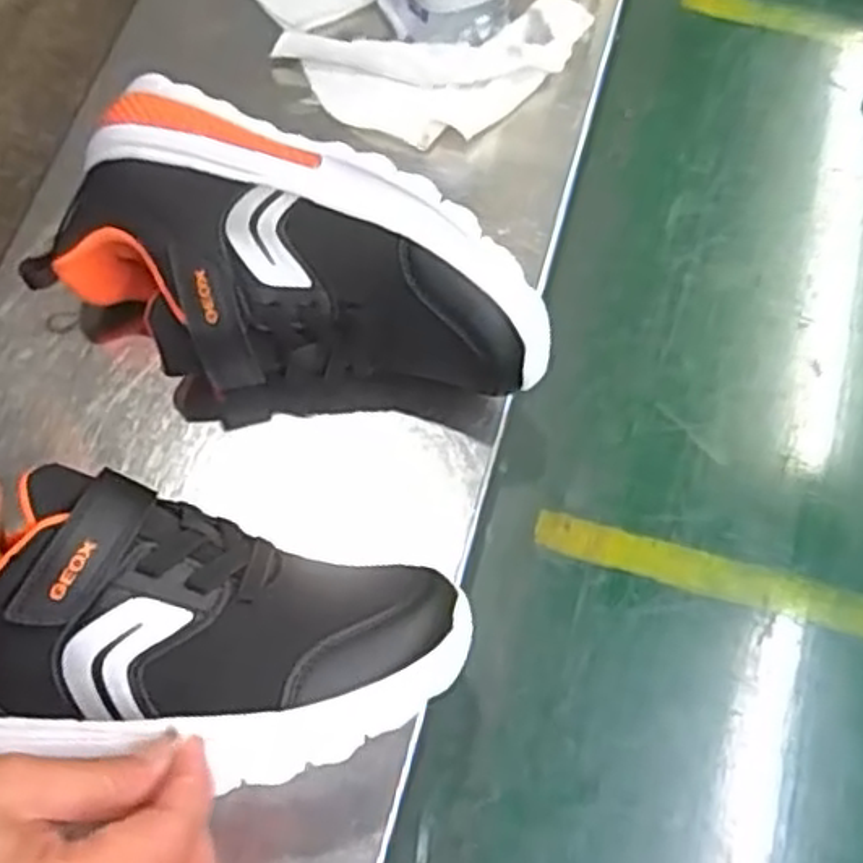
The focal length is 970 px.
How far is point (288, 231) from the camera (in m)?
0.38
